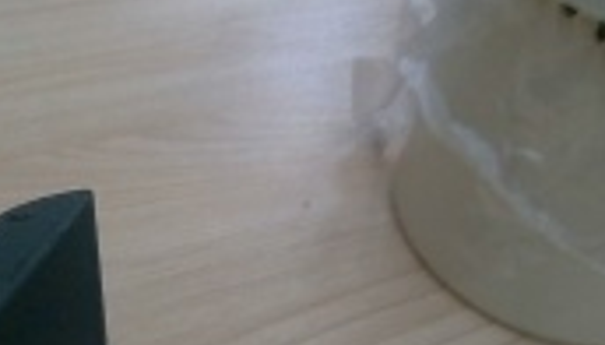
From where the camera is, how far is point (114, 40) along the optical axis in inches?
13.98

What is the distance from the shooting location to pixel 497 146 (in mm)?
214

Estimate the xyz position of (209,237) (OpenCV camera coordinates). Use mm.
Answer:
(-34, 24, 276)

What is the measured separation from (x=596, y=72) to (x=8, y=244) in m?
0.154

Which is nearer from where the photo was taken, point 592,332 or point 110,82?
point 592,332

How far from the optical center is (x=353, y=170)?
0.313 metres

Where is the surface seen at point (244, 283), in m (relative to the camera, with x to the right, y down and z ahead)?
(-0.020, 0.038, 0.263)

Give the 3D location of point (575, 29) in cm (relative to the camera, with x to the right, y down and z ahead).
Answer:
(6.8, -3.6, 19.0)

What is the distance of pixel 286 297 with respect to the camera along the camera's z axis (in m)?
0.261

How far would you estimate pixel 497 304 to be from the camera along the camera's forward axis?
0.850 feet

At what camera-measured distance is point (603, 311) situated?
241mm

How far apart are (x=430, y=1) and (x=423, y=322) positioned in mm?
107

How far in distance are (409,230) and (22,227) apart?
206 mm

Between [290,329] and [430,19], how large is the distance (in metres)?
0.109

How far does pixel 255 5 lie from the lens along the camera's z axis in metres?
0.395

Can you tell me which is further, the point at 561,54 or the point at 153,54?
the point at 153,54

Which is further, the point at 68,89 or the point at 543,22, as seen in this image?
the point at 68,89

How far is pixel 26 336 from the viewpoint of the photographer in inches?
3.04

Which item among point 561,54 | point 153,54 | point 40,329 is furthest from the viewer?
point 153,54

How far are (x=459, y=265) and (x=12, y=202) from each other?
0.524 feet

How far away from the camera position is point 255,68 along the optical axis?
35.5cm

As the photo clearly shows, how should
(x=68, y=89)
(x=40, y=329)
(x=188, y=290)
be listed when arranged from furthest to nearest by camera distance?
(x=68, y=89) → (x=188, y=290) → (x=40, y=329)
